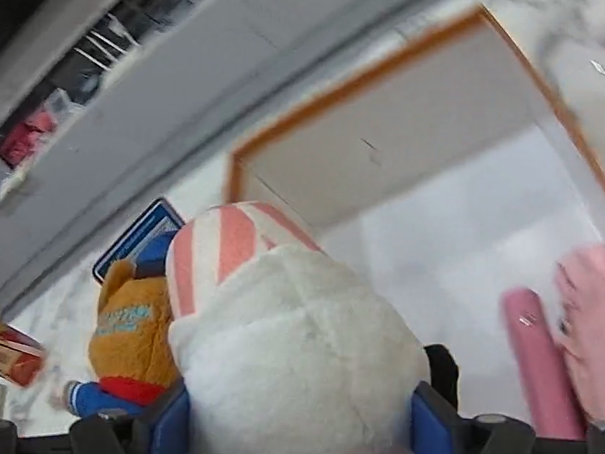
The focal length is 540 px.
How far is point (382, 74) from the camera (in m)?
0.34
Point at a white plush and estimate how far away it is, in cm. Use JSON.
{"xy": [302, 371], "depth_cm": 11.4}
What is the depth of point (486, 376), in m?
0.29
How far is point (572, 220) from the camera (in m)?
0.31
